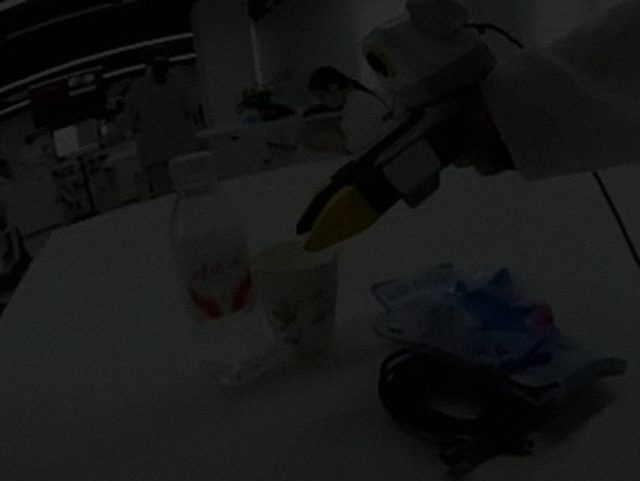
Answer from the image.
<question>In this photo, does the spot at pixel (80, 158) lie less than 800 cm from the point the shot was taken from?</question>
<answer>Yes</answer>
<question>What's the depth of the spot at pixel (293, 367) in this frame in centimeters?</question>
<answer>34.5</answer>
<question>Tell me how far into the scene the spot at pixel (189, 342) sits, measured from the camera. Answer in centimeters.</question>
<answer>40.0</answer>
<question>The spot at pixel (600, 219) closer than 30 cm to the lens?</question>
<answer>No</answer>
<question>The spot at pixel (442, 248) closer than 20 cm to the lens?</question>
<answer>No</answer>
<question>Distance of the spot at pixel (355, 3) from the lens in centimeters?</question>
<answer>468.4</answer>
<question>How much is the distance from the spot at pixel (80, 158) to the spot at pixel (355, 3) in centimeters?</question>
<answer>352.0</answer>
